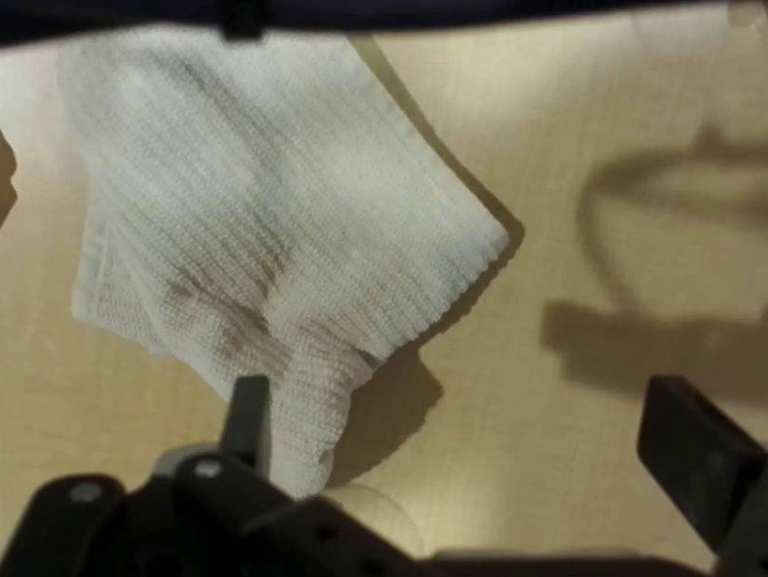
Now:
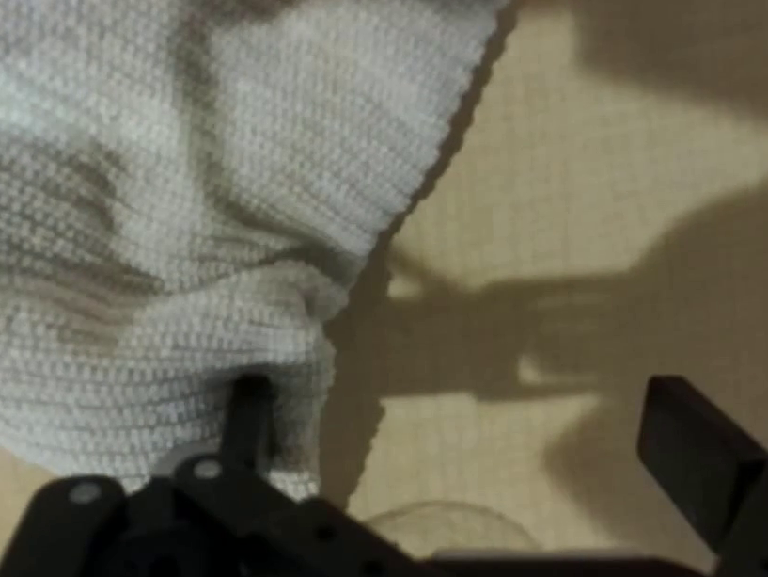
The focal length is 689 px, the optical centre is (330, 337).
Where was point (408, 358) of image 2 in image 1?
[389, 407]
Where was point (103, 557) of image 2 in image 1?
on the gripper
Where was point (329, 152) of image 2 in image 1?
[385, 299]
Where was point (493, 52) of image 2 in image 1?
[491, 271]
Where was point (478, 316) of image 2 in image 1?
[435, 400]
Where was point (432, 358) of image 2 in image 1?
[402, 412]
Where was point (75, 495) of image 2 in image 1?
on the gripper
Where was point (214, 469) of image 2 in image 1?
on the gripper
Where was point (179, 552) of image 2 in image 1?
on the gripper
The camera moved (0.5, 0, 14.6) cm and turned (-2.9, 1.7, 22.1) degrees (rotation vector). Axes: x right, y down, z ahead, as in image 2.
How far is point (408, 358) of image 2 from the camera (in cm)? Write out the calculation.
Same point in image 1: (389, 407)
Lens distortion: small
Without the rotation = (389, 407) rotated by (2.9, -1.7, -22.1) degrees = (384, 349)
Shift in x = 384 - 408 = -24 px
Pixels from centre = 384 - 330 = 54 px
Depth = (focal length × move right - pixels from centre × move ahead) / shift = (689 × 0.5 - 54 × 14.6) / (-24) = (344.5 - 788.4) / (-24) = -443.9 / (-24) = 18.5 cm
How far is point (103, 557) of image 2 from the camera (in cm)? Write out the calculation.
Same point in image 1: it moves with the camera, so can't triangulate
Depth by eye ≈ 10.0 cm
